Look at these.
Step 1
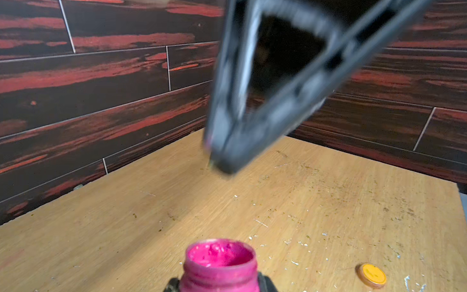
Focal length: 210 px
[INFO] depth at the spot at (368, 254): 358 millimetres
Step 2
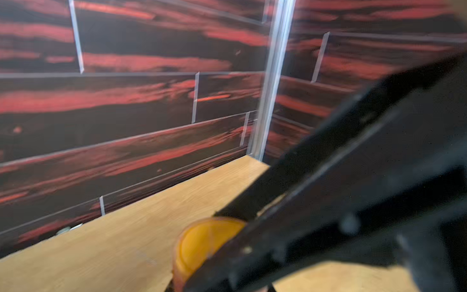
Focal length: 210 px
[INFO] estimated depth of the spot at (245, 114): 679 millimetres
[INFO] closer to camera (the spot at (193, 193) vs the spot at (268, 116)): The spot at (193, 193)
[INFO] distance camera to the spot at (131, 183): 442 millimetres
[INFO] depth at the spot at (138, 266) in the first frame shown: 307 millimetres
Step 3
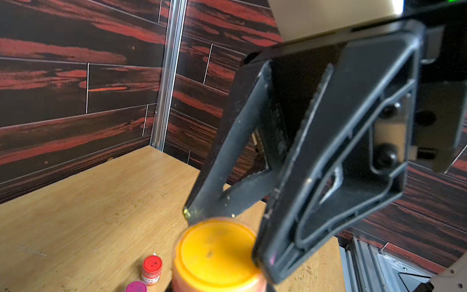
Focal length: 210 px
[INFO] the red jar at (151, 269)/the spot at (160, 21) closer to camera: The red jar at (151, 269)
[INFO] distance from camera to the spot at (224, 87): 677 millimetres
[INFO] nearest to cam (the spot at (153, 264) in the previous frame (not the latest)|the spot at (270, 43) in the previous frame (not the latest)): The spot at (153, 264) in the previous frame (not the latest)
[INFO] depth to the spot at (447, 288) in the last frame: 335 millimetres
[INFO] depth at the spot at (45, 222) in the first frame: 365 millimetres
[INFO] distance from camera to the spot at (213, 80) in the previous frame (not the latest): 523 millimetres
